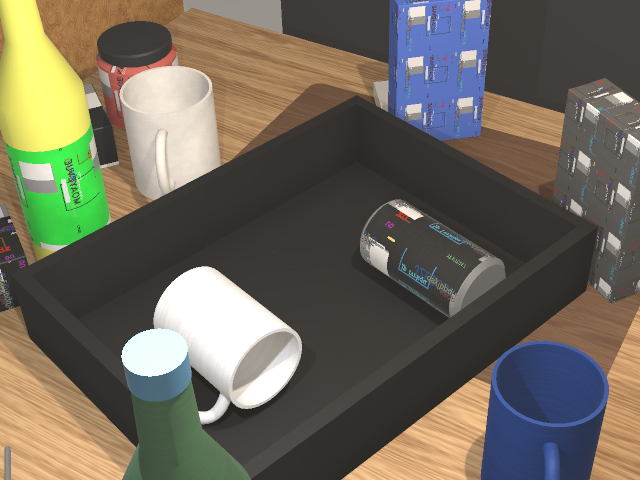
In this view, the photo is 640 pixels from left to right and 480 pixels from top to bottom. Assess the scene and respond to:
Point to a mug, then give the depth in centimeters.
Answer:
[227, 337], 77.6 centimeters

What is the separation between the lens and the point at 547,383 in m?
0.75

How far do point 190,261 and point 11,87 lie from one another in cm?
23.7

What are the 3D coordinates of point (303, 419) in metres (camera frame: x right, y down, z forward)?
(-0.013, 0.144, 0.818)

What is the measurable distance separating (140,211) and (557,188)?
379mm

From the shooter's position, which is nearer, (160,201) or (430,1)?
(160,201)

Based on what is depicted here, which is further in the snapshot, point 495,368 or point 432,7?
point 432,7

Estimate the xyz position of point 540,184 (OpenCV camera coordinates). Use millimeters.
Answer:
(227, -57, 1051)

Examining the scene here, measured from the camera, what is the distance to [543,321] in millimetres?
894

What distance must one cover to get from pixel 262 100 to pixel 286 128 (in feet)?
0.22

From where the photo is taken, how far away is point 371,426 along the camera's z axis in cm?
76.8

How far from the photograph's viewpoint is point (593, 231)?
877 mm

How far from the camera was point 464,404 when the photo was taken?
829 millimetres

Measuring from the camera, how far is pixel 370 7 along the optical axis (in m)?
1.50

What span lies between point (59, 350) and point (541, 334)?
41.0 centimetres

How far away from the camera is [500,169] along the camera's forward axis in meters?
1.07

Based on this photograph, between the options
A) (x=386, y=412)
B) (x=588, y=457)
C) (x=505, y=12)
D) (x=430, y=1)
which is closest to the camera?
(x=588, y=457)

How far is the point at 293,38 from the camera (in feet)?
4.28
